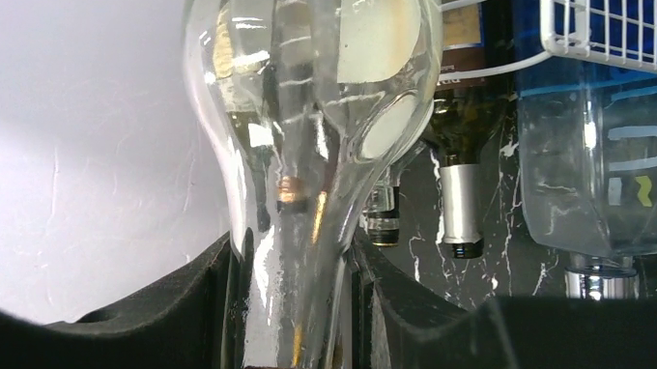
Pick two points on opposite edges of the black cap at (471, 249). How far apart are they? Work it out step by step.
Physical span: about 2.2 cm
Opposite edges: (452, 252), (483, 248)
Span in the image = sqrt((483 - 452)^2 + (252 - 248)^2) = 31 px
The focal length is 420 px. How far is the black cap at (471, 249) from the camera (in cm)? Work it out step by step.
Depth = focal length * physical span / span in the image = 420 * 2.2 / 31 = 29.8 cm
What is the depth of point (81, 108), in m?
0.614
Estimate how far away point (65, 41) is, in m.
0.603
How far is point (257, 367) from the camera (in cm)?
11.5
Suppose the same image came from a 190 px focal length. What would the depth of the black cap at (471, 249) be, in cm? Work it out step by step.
Depth = focal length * physical span / span in the image = 190 * 2.2 / 31 = 13.5 cm
